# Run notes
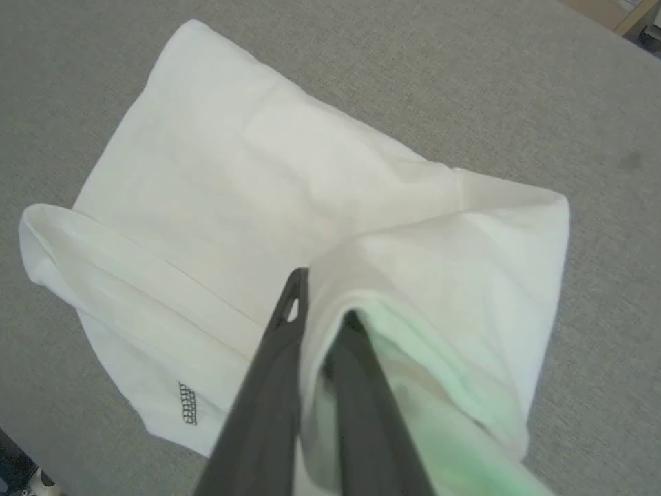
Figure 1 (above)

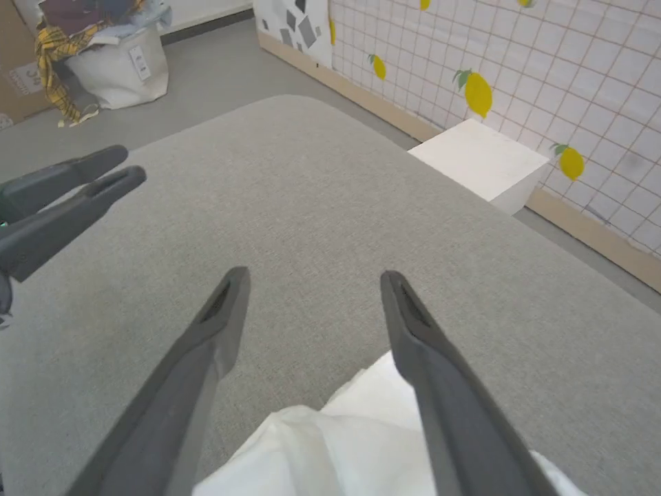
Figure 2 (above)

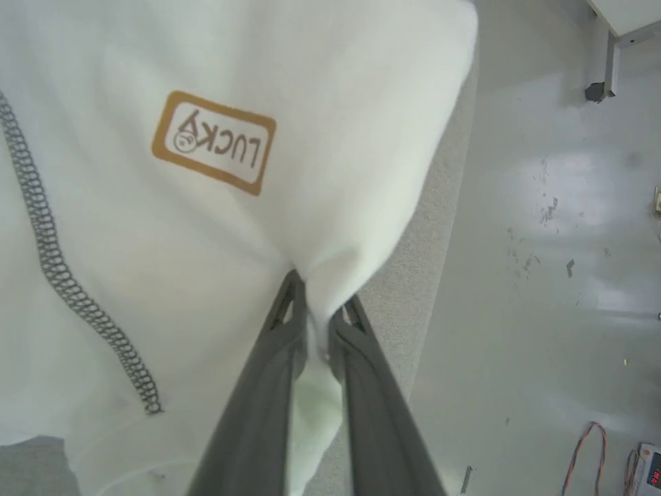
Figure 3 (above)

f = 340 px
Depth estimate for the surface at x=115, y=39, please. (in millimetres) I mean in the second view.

1117mm

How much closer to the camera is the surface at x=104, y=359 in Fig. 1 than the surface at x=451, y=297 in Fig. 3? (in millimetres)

650mm

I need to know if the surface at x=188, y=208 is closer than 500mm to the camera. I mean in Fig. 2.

yes

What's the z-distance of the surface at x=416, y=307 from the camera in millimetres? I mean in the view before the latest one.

93mm

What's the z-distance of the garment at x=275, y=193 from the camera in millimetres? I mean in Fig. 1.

194mm

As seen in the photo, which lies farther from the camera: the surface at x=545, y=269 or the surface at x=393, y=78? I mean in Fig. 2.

the surface at x=393, y=78

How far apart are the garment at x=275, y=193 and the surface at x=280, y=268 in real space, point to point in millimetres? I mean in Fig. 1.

44mm

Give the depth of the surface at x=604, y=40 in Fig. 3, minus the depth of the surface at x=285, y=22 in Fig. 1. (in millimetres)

993mm

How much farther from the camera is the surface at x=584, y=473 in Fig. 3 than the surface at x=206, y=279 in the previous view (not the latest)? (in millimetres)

933mm

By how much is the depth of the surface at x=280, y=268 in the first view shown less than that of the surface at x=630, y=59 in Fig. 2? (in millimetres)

399mm

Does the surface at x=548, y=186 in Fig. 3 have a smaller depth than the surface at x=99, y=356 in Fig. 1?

no

